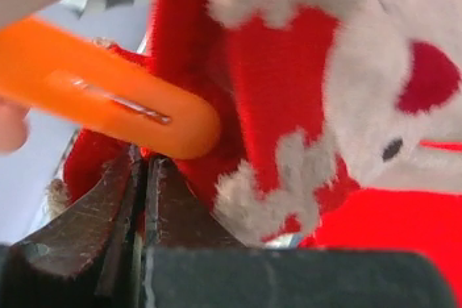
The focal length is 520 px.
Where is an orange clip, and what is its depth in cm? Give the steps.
Pixel: (111, 98)
Opposite edges: (73, 120), (103, 48)
Size in the image = √((103 - 73)² + (120 - 48)²) = 78 px
Physical size ≈ 1.7 cm
Distance = focal length · physical size / size in the image = 520 · 1.7 / 78 = 11.3 cm
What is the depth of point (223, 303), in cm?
3.1
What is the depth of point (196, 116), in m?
0.119
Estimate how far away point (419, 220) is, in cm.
36.7
